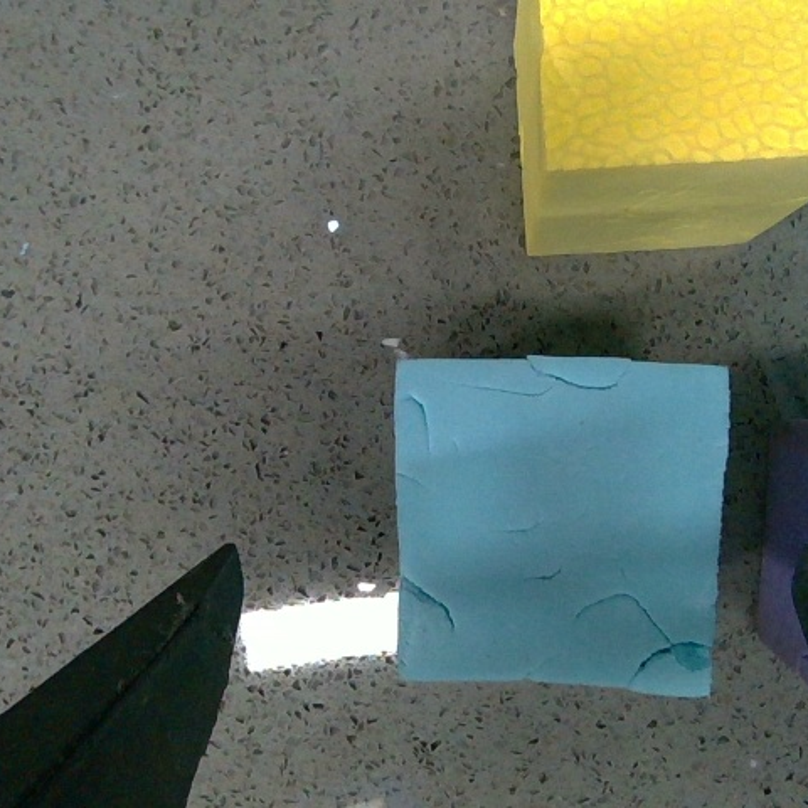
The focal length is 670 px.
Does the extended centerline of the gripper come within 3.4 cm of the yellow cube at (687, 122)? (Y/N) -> N.
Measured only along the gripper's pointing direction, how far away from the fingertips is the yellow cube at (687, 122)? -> 1.8 in.
